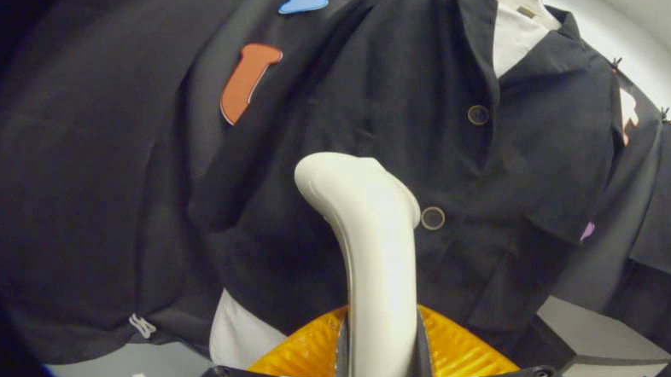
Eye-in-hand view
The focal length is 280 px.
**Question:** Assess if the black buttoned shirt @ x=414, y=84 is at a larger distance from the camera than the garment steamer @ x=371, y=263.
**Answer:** Yes

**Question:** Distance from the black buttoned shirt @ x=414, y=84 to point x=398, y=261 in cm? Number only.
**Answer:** 20.3

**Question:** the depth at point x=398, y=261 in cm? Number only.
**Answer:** 11.9

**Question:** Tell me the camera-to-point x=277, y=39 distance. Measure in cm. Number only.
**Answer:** 74.1

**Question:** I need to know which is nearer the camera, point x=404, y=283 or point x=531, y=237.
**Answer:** point x=404, y=283

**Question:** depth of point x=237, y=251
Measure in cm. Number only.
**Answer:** 25.1

